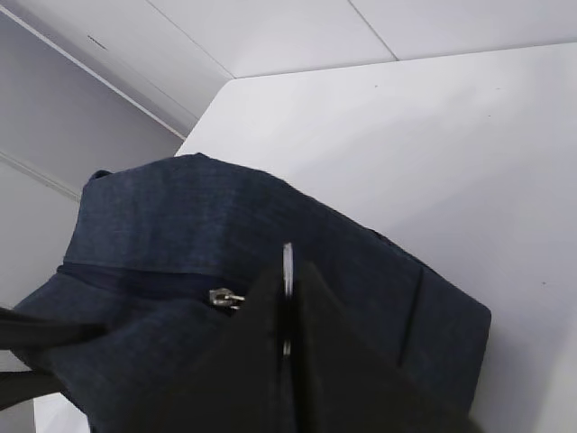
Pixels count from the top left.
A string stretched from the spot at (x=478, y=280) to the spot at (x=524, y=233) would measure 39 mm.
The direct distance between the spot at (x=83, y=80) and the spot at (x=468, y=75) works out to 1142 mm.
As the crow flies, the spot at (x=356, y=380) to the spot at (x=24, y=272) is 1368 mm.
Measured from the camera, the spot at (x=478, y=280) is 274 mm away.
The camera depth at the spot at (x=524, y=233) is 271 mm.
The spot at (x=83, y=80) sits 1238 mm from the camera.
From the lens, the spot at (x=24, y=272) is about 1212 mm away.
Out of the spot at (x=468, y=75) and the spot at (x=356, y=380), closest to the camera is the spot at (x=356, y=380).
